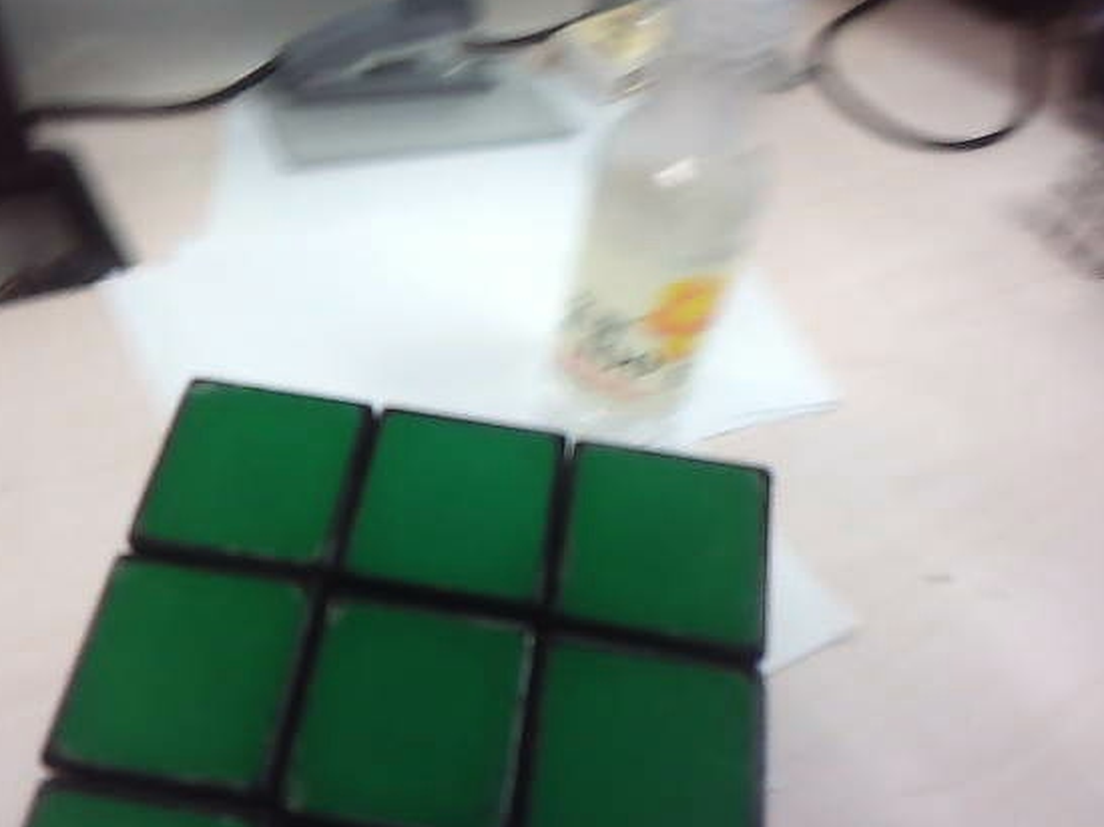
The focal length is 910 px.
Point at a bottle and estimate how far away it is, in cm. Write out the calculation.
Pixel: (679, 187)
Edge pixels: (599, 177), (758, 214)
Size in pixels = √((758 - 599)² + (214 - 177)²) = 163 px
True size ≈ 5.9 cm
Depth = focal length · true size / size in pixels = 910 · 5.9 / 163 = 32.9 cm
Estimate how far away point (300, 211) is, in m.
0.487
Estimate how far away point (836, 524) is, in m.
0.403
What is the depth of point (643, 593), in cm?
7.4
